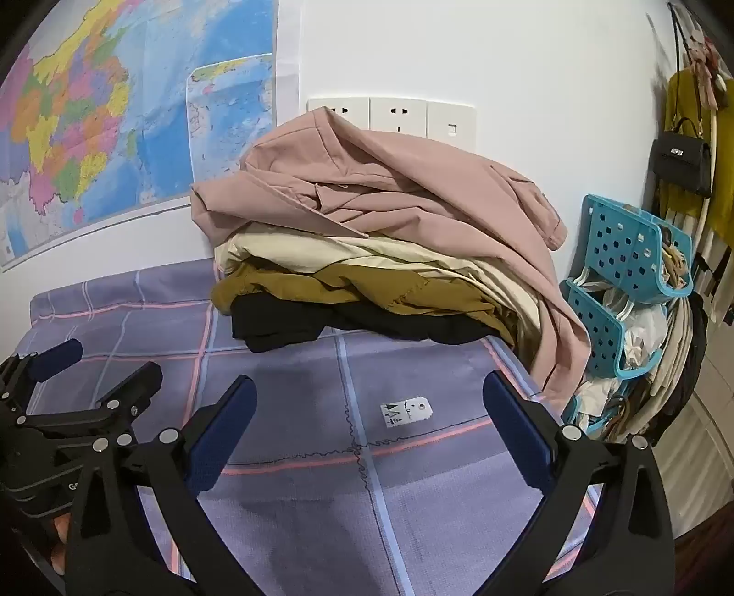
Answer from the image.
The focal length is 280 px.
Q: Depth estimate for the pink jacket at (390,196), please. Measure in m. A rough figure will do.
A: 0.27 m
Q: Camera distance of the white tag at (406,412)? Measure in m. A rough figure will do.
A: 0.22 m
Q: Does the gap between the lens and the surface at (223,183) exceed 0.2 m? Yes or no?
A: yes
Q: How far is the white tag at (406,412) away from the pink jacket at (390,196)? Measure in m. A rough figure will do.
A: 0.20 m
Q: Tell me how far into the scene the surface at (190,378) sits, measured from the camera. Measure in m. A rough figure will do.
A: 0.24 m
